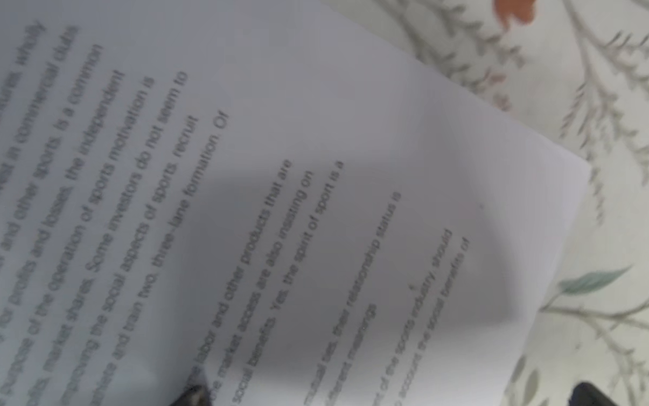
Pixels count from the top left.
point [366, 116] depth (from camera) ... 102 mm
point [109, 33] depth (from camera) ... 100 mm
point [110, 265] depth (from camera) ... 103 mm
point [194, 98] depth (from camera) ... 101 mm
